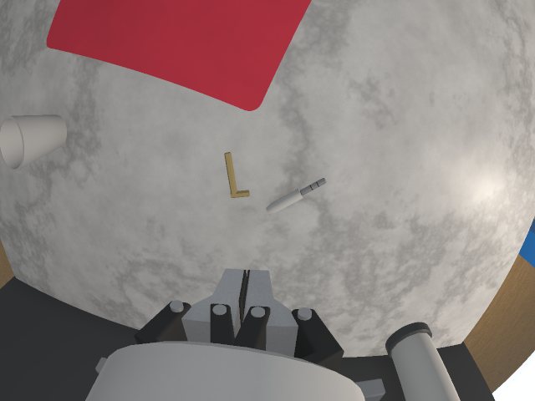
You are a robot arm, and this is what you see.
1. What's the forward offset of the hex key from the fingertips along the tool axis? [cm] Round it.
Estimated 17 cm.
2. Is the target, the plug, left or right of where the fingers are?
Right, I think.
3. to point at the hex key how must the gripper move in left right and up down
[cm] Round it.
Correction is 3 cm left and 0 cm up.
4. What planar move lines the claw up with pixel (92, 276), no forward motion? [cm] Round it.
Correction is 29 cm left and 17 cm down.
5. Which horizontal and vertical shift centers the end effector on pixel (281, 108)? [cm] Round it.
About 2 cm right and 8 cm up.
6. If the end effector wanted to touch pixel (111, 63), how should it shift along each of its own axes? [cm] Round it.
Move 18 cm left, 14 cm up and 18 cm forward.
